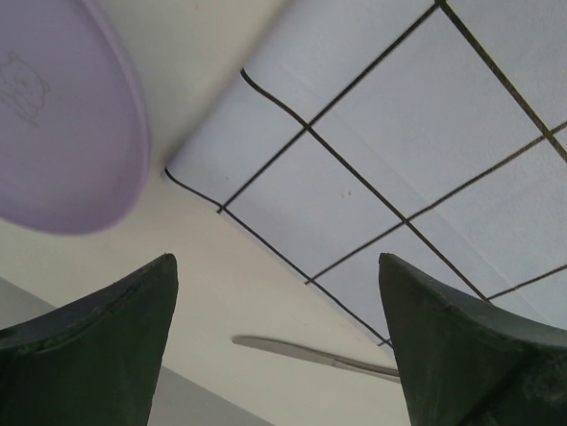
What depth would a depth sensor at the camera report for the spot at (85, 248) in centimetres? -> 31.6 centimeters
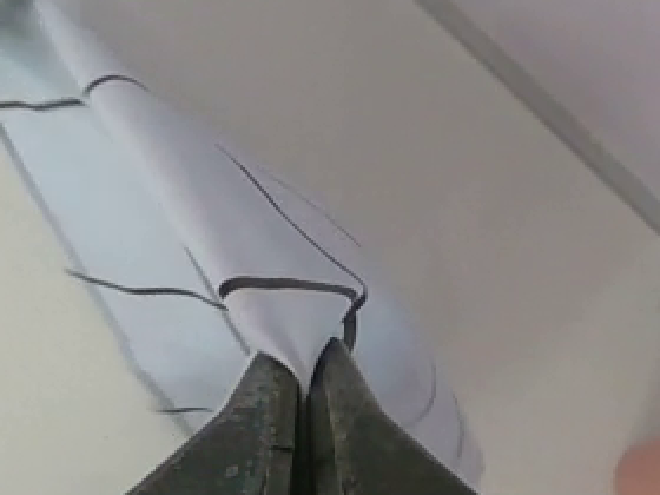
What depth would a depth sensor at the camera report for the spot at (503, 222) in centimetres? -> 68.6 centimeters
